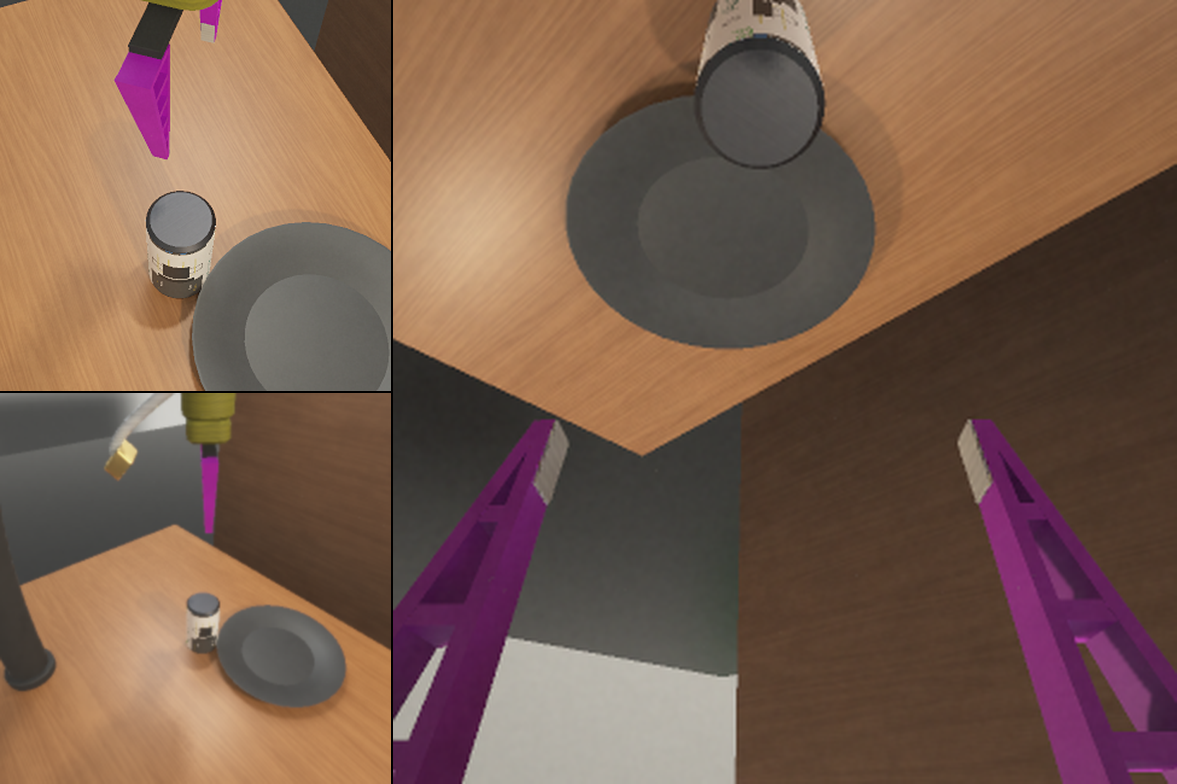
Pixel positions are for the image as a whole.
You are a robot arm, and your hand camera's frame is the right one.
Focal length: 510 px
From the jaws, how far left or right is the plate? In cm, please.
Roughly 4.4 centimeters left for the plate.
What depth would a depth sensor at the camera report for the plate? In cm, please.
44.7 centimeters from the camera.
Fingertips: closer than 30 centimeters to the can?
yes
